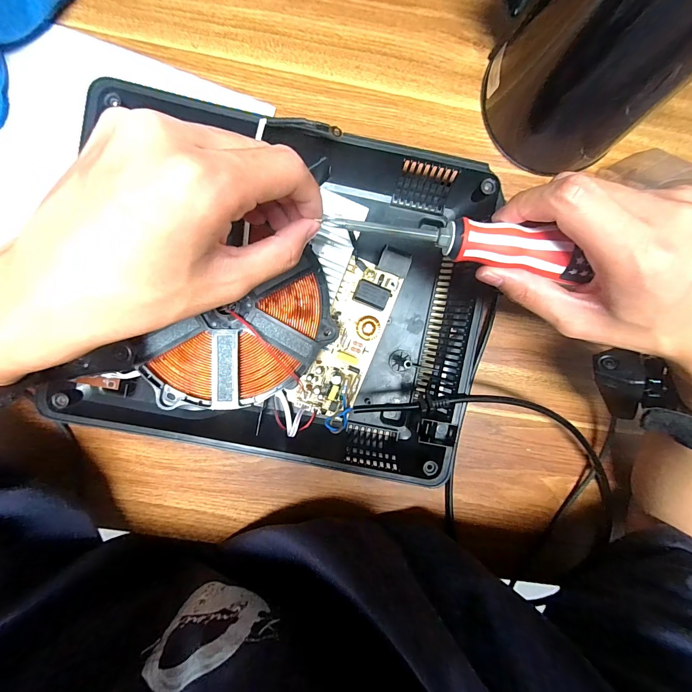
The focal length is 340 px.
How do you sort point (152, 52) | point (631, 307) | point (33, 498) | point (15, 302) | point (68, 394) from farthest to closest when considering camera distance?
point (152, 52) → point (68, 394) → point (33, 498) → point (631, 307) → point (15, 302)

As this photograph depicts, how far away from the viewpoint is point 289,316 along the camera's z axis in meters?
0.28

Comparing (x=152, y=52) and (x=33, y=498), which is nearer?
(x=33, y=498)

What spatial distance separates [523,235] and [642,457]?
0.25 m

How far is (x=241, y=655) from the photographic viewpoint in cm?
20.4

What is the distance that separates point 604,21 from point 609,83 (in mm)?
46

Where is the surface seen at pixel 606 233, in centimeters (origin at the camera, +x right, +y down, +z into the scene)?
(11.9, -5.2, 15.5)

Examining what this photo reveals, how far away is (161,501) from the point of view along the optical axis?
1.097 ft

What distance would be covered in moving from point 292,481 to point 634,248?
0.32m

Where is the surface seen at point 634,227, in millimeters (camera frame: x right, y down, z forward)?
(130, -53, 152)

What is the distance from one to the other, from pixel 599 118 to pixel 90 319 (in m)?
0.41

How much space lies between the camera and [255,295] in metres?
0.27

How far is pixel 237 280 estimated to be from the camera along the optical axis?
0.17 m

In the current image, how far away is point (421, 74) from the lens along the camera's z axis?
0.33 metres

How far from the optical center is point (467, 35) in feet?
1.09

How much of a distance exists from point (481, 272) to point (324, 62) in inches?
10.89

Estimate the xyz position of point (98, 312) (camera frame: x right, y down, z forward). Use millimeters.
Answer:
(-101, -14, 138)

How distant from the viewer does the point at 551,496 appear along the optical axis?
0.35 metres

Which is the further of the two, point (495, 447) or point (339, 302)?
point (495, 447)

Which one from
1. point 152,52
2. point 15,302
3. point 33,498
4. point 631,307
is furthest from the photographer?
point 152,52

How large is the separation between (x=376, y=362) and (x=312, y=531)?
0.16 metres

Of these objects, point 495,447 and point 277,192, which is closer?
point 277,192

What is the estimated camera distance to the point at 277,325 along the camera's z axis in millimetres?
270
